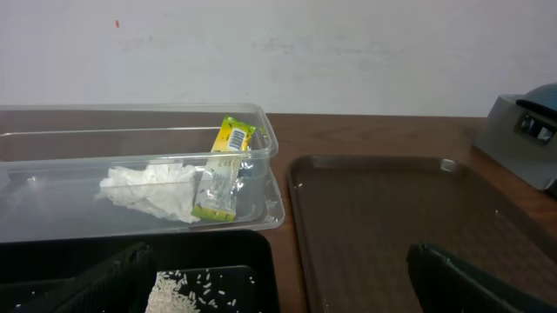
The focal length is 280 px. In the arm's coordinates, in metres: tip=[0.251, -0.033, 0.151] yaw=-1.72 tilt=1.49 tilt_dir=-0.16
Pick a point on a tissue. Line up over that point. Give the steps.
Tissue: at (153, 190)
Spot straight below the gripper: below the image
Offset right in the image ≈ -0.133 m
Offset up in the image ≈ 0.192 m
Image right, in the arm's axes = (cos(yaw), sin(yaw)) = (cos(-1.72), sin(-1.72)) = (-0.149, -0.989)
Image up, in the arm's axes = (-sin(yaw), cos(yaw)) = (0.989, -0.149)
Move = offset right × image right + offset up × image up = -0.133 × (-0.149, -0.989) + 0.192 × (0.989, -0.149) = (0.210, 0.103) m
New position = tip + move = (0.251, -0.033) + (0.210, 0.103) = (0.461, 0.070) m
Distance to move = √(0.210² + 0.103²) = 0.234 m
Already lined up (within 0.02 m)? 0.234 ≥ 0.02, so no
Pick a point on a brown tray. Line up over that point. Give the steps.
Brown tray: at (376, 203)
Spot straight below the gripper: below the image
Offset right in the image ≈ 0.144 m
Offset up in the image ≈ 0.227 m
Image right, in the arm's axes = (cos(yaw), sin(yaw)) = (cos(-1.72), sin(-1.72)) = (-0.149, -0.989)
Image up, in the arm's axes = (-sin(yaw), cos(yaw)) = (0.989, -0.149)
Move = offset right × image right + offset up × image up = 0.144 × (-0.149, -0.989) + 0.227 × (0.989, -0.149) = (0.203, -0.176) m
New position = tip + move = (0.251, -0.033) + (0.203, -0.176) = (0.454, -0.209) m
Distance to move = √(0.203² + (-0.176)²) = 0.269 m
Already lined up (within 0.02 m)? 0.269 ≥ 0.02, so no
